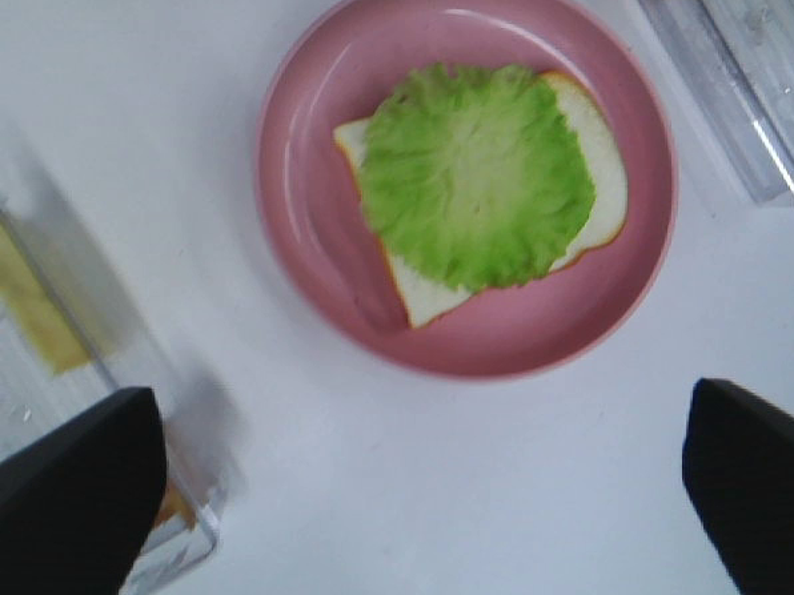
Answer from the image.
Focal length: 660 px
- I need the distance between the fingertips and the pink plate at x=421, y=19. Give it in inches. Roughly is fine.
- From the end effector fingertips to the pink plate it is 10 in.
